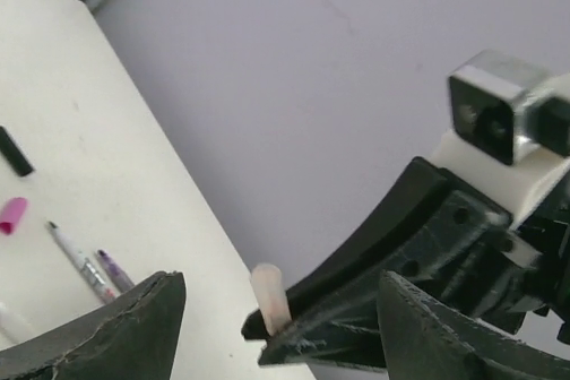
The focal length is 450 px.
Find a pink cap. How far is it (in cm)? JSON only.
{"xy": [8, 218], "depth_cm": 30.4}
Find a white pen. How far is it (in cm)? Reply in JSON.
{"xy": [78, 258], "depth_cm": 34.5}
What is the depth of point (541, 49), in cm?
51.7
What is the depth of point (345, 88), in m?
0.587
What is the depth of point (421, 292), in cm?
12.1
